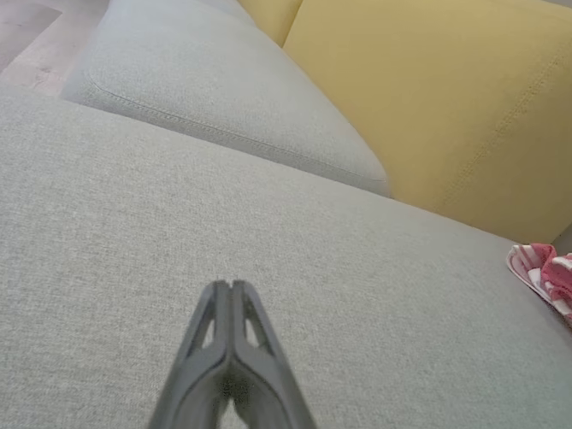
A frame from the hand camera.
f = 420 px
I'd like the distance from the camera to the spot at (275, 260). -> 29.0 centimeters
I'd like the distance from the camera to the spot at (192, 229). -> 27.6 centimeters
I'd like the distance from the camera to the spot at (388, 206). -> 50.2 centimeters
